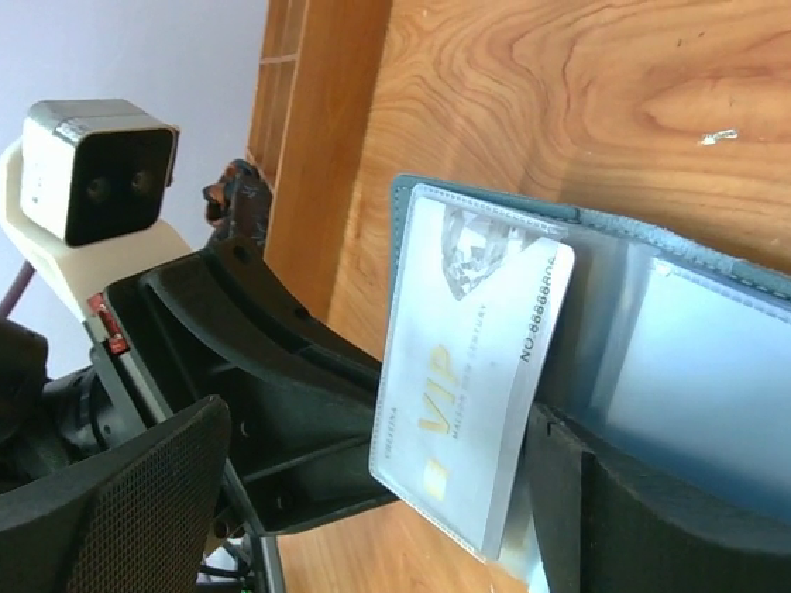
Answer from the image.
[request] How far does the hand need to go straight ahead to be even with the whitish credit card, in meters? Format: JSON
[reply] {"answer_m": 0.013}
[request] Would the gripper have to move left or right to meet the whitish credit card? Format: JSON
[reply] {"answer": "right"}
